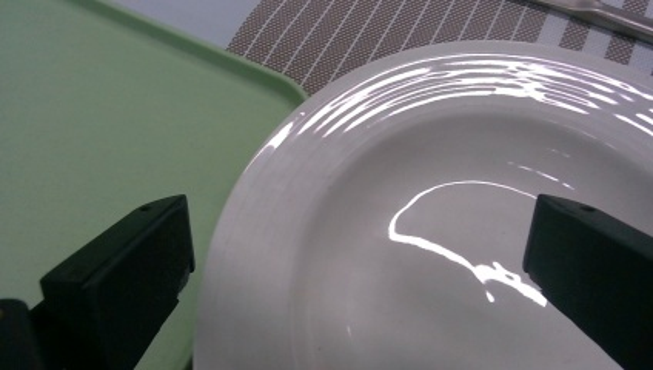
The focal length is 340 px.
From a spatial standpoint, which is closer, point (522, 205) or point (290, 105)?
point (522, 205)

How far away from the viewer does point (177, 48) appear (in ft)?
0.620

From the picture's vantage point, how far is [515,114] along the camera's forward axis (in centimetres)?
13.7

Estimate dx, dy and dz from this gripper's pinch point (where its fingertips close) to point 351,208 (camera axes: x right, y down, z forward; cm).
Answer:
(0.2, 0.3, 2.6)

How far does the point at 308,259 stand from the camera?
0.128m

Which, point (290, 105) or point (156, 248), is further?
point (290, 105)

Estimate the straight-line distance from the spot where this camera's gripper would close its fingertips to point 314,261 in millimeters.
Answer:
32

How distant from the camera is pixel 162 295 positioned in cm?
7.4

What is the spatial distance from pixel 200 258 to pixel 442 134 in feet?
0.394

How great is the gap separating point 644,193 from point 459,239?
0.231ft

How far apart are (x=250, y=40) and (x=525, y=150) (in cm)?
15.4

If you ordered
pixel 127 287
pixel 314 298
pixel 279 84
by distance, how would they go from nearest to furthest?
pixel 127 287 < pixel 314 298 < pixel 279 84

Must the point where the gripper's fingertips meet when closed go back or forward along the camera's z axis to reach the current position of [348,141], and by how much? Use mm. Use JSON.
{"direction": "forward", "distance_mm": 23}

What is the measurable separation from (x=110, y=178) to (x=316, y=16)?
14.3 cm

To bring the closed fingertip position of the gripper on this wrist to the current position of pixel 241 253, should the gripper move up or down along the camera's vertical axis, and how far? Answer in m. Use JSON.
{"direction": "down", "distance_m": 0.018}

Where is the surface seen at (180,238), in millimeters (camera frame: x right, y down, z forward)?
(-36, 13, 82)

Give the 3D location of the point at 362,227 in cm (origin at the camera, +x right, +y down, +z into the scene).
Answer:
(1.6, 1.8, 14.2)

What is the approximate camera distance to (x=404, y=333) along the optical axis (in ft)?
0.431

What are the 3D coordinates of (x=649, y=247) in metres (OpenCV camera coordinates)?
(0.061, 0.012, 0.063)

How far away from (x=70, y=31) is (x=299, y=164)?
180mm

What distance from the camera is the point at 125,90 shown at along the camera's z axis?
18.5cm

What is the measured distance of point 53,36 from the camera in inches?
7.85

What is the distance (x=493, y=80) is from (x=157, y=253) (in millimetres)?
137

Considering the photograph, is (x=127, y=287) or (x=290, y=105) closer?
(x=127, y=287)

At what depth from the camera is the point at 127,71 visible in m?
0.188

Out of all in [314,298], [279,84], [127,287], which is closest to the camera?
[127,287]

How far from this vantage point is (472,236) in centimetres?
14.1
